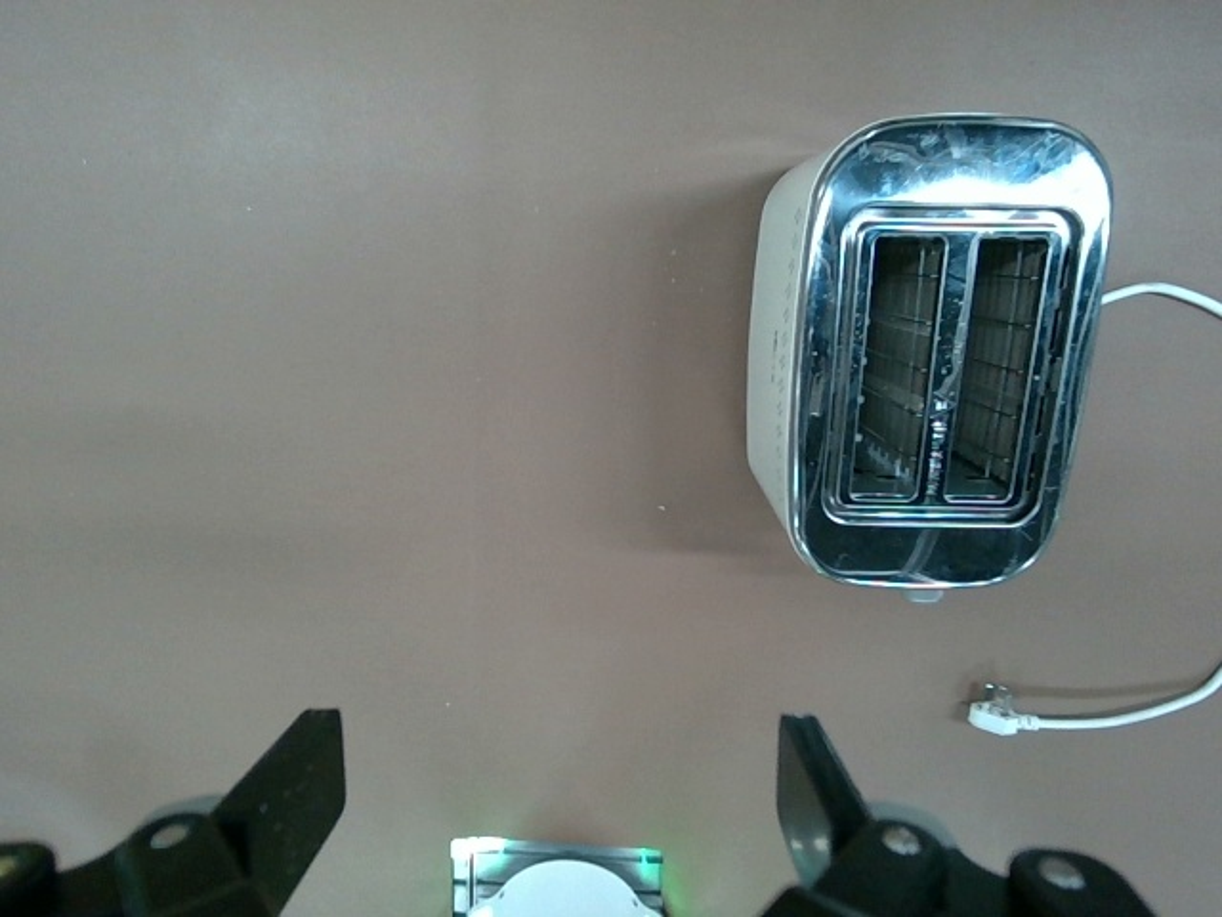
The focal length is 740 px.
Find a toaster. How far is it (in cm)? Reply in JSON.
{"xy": [938, 354], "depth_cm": 37.9}
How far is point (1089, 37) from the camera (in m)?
0.498
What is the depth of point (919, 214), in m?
0.358
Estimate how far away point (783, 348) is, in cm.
41.4
